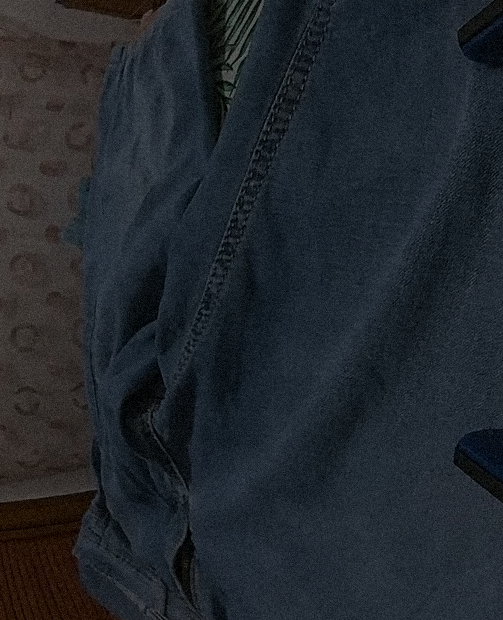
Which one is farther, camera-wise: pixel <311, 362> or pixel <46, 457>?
pixel <46, 457>
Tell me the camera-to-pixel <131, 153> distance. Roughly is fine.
33 cm
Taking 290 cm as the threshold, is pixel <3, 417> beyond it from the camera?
no
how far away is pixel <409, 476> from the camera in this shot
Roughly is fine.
14 cm
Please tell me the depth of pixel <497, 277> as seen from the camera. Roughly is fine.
11 cm
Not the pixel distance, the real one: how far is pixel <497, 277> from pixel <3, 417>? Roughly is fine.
232 cm
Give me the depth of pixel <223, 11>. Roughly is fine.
24 cm
